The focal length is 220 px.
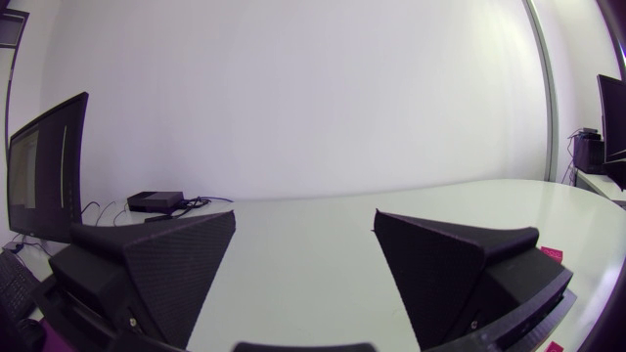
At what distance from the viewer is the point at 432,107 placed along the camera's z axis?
2.407 ft

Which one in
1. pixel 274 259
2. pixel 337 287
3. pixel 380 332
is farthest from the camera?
pixel 274 259

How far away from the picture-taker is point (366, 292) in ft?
0.958

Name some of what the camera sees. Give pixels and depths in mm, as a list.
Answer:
- black box (155, 201): 681 mm

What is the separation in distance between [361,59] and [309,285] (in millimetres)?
713

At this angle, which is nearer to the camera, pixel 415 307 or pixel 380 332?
pixel 415 307

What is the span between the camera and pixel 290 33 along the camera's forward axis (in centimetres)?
70.4

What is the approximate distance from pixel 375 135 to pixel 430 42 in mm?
464

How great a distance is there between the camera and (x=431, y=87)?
2.369 ft

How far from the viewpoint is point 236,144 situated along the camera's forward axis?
0.778 meters

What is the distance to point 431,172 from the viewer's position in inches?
30.37

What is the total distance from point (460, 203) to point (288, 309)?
59.5 centimetres

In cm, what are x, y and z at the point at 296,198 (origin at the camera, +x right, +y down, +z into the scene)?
(-2.1, 14.3, 80.6)

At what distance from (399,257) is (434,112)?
0.836 metres

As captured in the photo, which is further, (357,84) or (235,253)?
(357,84)

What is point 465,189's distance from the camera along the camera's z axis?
68.2 cm

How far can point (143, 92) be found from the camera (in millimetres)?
746

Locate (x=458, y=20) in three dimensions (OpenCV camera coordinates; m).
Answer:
(0.696, -0.620, 0.661)
